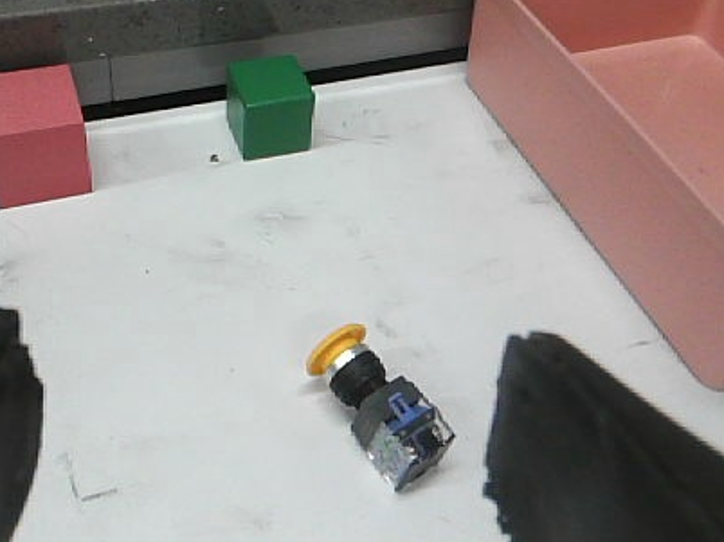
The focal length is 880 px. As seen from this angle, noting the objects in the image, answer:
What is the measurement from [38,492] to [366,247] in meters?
0.235

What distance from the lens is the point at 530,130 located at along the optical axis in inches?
23.63

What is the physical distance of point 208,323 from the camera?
0.499m

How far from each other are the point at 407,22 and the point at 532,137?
13.0 centimetres

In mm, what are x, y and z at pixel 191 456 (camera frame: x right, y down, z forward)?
(-85, 91, 444)

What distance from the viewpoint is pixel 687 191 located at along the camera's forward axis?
1.542 ft

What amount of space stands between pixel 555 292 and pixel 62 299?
28.9cm

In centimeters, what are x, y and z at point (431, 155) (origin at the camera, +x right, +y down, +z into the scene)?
(4.8, -8.0, 61.4)

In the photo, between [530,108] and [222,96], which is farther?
[222,96]

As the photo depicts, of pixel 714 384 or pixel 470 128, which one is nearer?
pixel 714 384

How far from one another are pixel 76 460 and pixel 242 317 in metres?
0.119

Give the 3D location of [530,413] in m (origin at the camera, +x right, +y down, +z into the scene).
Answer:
(0.019, 0.016, 0.104)

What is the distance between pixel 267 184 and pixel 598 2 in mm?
300

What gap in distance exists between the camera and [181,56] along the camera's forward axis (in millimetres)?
590

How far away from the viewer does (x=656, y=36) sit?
731 millimetres

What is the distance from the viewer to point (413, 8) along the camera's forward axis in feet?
2.055

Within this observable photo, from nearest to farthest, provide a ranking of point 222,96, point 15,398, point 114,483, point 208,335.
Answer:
point 15,398 < point 114,483 < point 208,335 < point 222,96

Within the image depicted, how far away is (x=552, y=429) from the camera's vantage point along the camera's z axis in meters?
0.100

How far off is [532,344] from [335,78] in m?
0.578

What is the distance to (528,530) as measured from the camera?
10.6 cm

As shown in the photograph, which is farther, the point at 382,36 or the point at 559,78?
the point at 382,36

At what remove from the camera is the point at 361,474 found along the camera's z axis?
0.453 m

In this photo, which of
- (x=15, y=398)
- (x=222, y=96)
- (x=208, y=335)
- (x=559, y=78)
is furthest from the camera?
(x=222, y=96)
